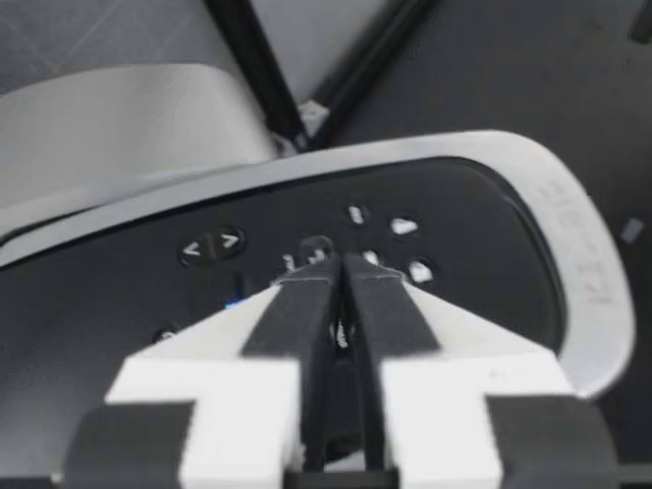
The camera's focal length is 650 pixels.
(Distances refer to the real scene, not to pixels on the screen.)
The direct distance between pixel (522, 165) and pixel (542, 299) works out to 4.6 cm.
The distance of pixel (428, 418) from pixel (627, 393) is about 44.1 cm.
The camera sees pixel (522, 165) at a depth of 21.3 cm.
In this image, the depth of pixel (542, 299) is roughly 19.4 cm.
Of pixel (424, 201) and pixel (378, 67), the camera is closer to pixel (424, 201).
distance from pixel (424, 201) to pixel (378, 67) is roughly 37.5 cm
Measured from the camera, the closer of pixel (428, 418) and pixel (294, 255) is pixel (428, 418).
